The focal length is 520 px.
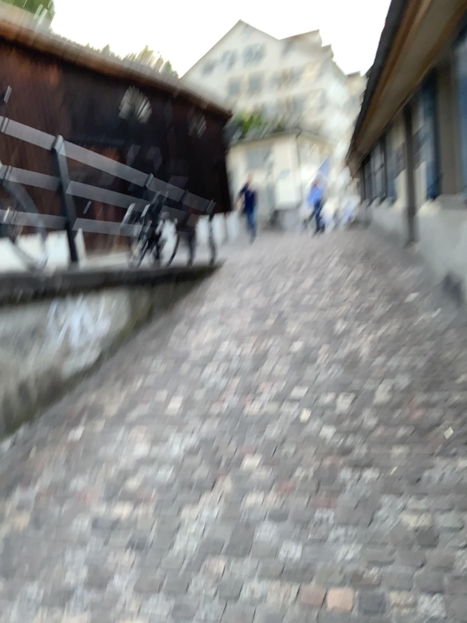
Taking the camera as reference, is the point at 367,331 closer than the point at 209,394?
No

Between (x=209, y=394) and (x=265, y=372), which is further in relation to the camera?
(x=265, y=372)

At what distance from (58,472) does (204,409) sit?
3.23 feet

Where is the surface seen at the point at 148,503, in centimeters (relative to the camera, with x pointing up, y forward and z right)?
(-92, 238, -39)

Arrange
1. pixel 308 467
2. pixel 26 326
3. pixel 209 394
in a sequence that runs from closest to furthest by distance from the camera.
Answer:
pixel 308 467, pixel 26 326, pixel 209 394

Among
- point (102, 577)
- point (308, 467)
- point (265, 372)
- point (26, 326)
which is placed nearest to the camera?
point (102, 577)

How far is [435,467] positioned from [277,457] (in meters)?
0.76

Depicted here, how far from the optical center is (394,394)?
10.6 feet

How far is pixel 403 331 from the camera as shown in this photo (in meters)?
4.40

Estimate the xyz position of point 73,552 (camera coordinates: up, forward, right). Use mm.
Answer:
(-1008, 2107, -649)

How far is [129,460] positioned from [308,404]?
116 centimetres

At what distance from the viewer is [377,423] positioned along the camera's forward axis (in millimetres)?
2900

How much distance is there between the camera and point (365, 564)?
6.06 feet

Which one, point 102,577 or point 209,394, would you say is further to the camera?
point 209,394

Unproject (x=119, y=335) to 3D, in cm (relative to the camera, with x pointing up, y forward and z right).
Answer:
(-29, 486, -106)

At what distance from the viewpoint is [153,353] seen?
4594 millimetres

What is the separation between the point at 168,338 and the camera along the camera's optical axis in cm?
492

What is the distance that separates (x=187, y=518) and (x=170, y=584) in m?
0.39

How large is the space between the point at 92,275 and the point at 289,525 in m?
2.79

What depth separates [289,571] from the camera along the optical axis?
186cm

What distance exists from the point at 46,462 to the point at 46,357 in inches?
36.3

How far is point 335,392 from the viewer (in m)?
3.39

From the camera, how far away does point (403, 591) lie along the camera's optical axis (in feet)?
5.58
